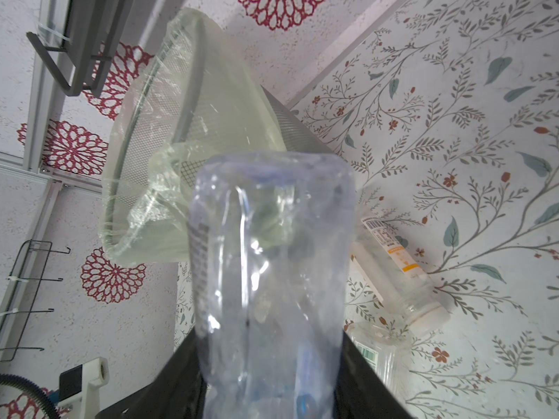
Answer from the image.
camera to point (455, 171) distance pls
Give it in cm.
approx. 29.0 cm
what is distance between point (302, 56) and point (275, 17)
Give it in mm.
approx. 93 mm
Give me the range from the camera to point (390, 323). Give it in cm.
approx. 30.3 cm
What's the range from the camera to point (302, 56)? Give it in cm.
approx. 49.7 cm
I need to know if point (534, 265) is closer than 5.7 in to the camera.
no
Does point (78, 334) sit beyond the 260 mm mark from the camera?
yes
